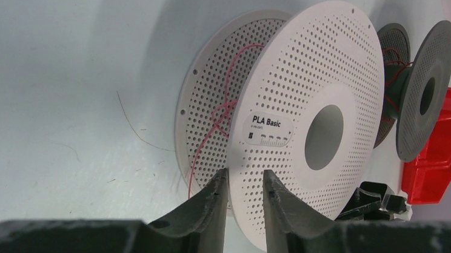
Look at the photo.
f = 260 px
To keep clear of the white perforated spool at x=317, y=71, should the operator jog the gripper to the right or left, as seen in the camera image?

Left

Which side of the gripper, from the camera's view, would a correct description put the white perforated spool at x=317, y=71 on, left or right?

Right

Does reaching the grey spool at x=393, y=38 with the camera take a longer move than reaching the white perforated spool at x=317, y=71?

Yes

Moving straight at a fixed speed, which of the grey spool at x=393, y=38 or the white perforated spool at x=317, y=71 would take the camera more seconds to touch?

The grey spool

